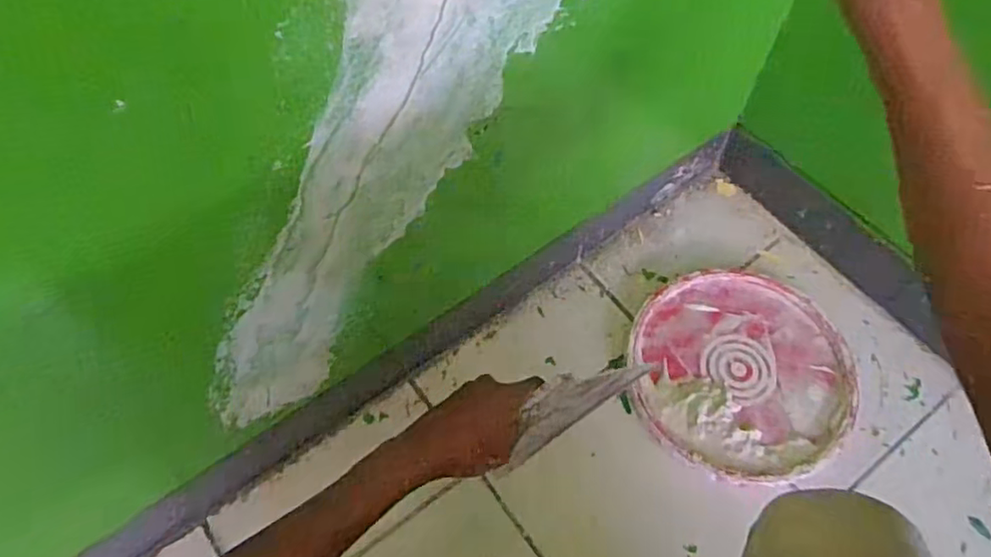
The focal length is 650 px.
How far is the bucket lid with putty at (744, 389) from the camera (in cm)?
85.7
